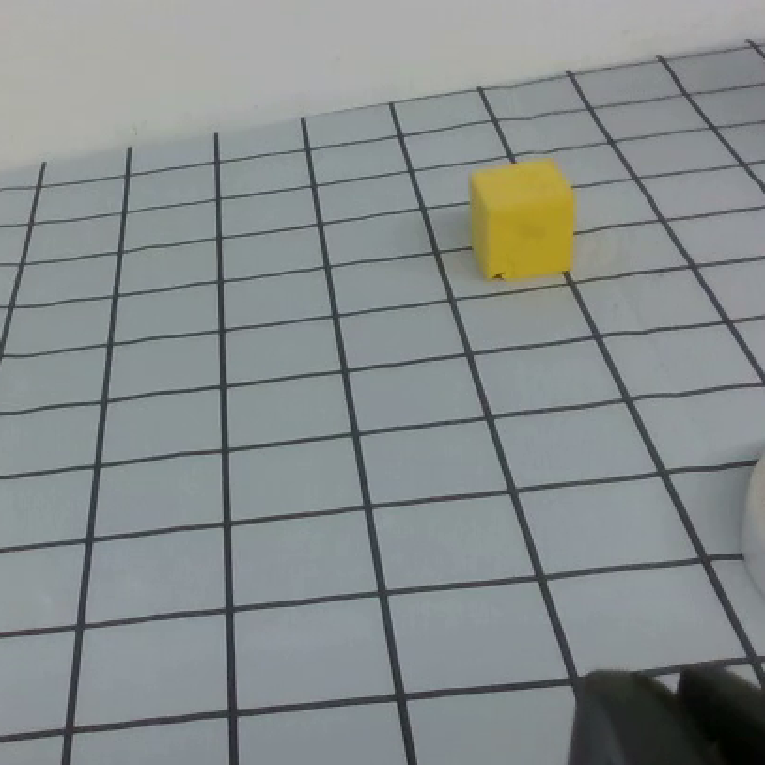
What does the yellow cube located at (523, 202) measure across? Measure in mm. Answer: ~40 mm.
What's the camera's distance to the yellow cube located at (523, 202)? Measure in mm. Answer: ~466 mm.
